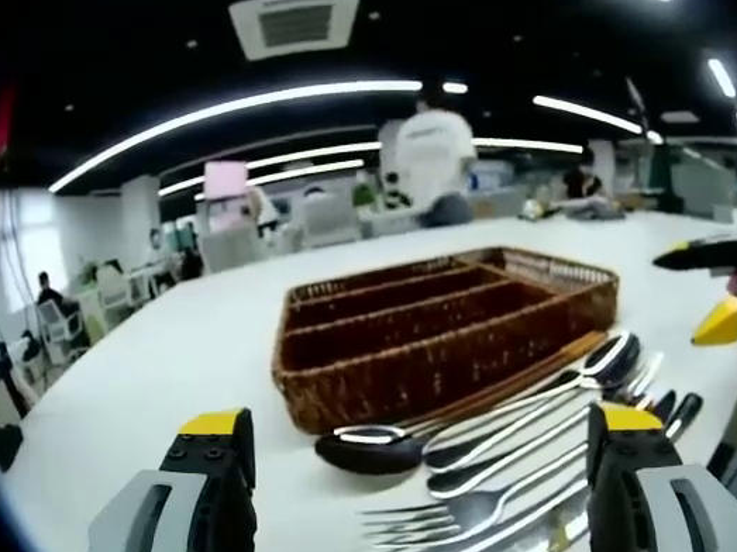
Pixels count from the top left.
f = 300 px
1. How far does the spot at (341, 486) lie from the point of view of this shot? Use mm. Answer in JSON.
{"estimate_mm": 141}
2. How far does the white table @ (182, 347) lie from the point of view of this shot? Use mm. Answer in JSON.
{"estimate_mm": 389}
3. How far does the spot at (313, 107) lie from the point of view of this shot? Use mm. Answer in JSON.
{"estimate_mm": 3404}
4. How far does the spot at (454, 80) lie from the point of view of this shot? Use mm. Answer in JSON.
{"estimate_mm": 2906}
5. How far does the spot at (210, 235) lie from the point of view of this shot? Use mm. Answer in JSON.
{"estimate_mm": 1876}
